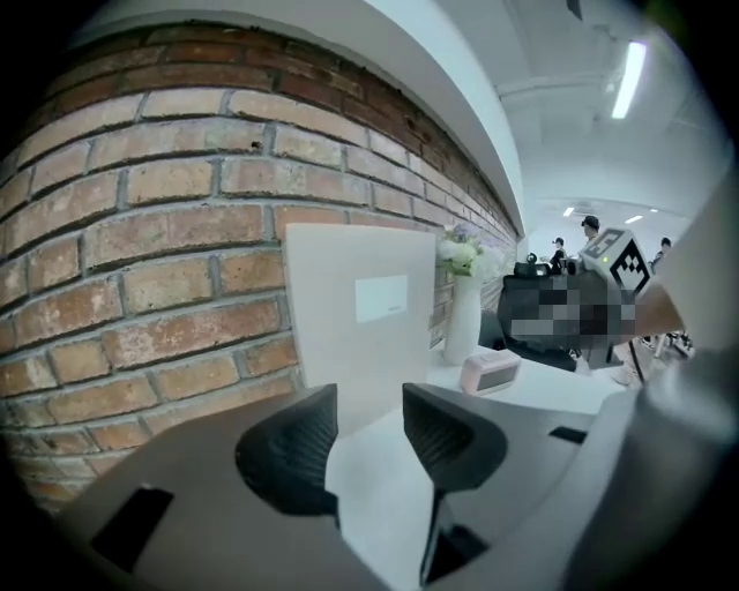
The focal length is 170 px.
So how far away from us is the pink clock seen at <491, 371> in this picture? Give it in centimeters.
roughly 30.0 centimeters
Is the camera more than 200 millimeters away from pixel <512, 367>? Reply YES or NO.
YES
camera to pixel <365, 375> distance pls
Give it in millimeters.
roughly 248 millimeters
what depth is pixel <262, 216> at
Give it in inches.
roughly 7.5 inches
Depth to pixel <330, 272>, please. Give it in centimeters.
roughly 19.3 centimeters
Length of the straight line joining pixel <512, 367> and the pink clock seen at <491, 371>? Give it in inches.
roughly 2.5 inches
